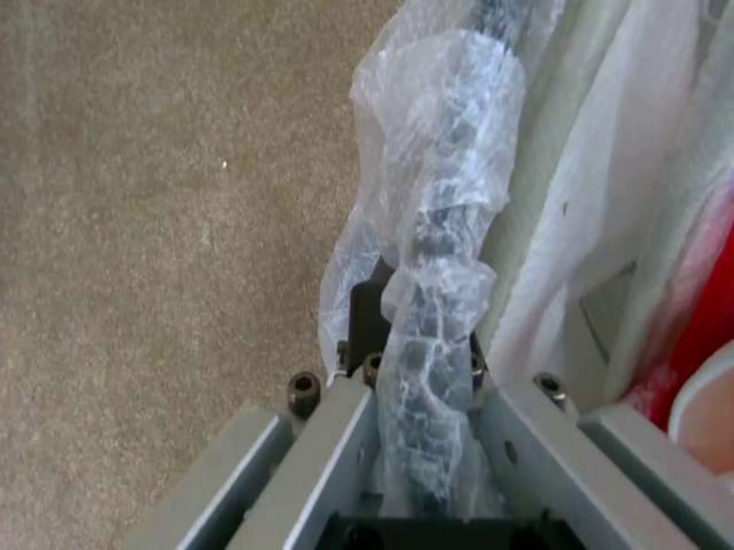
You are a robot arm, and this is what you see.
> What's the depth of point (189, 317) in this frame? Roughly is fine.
0.34 meters
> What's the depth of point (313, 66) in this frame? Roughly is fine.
0.38 meters
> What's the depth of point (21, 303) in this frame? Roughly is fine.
0.34 meters
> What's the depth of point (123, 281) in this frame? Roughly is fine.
0.35 meters
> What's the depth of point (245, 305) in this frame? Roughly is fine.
0.34 meters
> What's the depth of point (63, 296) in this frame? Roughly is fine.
0.35 meters
